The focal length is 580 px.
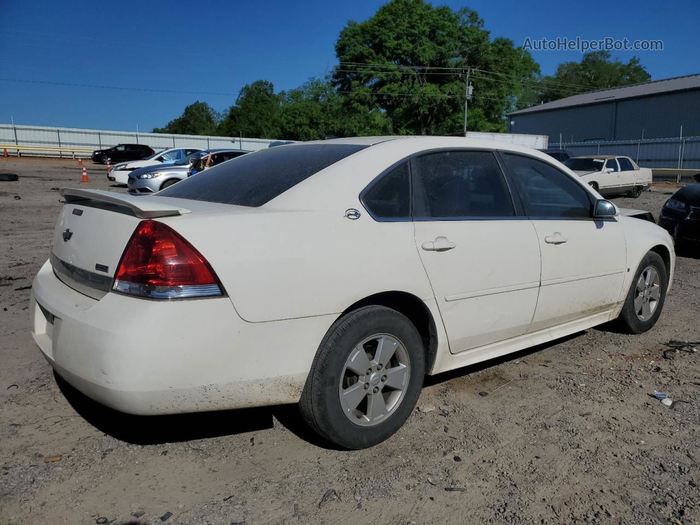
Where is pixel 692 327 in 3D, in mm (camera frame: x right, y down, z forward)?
(3017, 576, 5074)

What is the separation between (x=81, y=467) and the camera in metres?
2.75

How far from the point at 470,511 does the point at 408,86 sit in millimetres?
50926

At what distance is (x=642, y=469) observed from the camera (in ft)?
9.15

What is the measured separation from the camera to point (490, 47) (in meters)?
56.0

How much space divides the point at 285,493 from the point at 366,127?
50.2m

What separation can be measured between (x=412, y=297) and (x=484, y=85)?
57067 millimetres

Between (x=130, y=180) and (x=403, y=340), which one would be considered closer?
(x=403, y=340)

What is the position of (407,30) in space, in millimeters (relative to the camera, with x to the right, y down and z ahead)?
(5061, -20512, 51031)

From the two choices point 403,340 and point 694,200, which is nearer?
point 403,340

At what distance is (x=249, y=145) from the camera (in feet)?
171

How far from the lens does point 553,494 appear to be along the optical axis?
8.51ft

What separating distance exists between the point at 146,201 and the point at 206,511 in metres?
1.43

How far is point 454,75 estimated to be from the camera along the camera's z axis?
51531 mm

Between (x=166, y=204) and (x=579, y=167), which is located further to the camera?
(x=579, y=167)

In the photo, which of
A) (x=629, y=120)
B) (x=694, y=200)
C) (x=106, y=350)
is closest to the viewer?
(x=106, y=350)

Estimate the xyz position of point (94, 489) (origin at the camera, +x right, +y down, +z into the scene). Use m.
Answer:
(-1.14, 1.02, 2.58)

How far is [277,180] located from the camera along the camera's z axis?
308cm

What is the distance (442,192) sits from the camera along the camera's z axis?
3305mm

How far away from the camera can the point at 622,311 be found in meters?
4.65

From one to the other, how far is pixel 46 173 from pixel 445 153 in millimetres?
28874

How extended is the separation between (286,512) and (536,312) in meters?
2.08

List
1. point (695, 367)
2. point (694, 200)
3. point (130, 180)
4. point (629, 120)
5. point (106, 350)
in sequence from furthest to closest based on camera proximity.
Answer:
point (629, 120) → point (130, 180) → point (694, 200) → point (695, 367) → point (106, 350)
